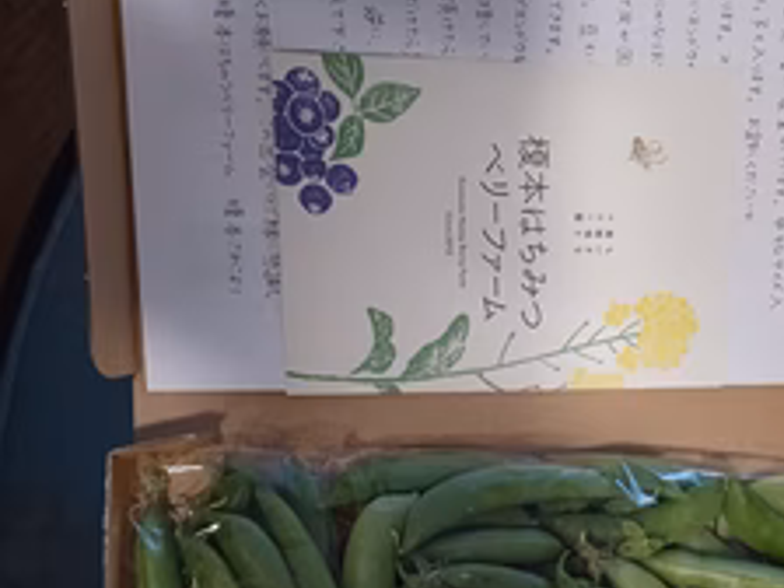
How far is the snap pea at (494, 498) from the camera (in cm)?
35.8
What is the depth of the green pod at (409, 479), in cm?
32.1
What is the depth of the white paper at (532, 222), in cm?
32.8
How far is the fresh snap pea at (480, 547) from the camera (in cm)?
33.4
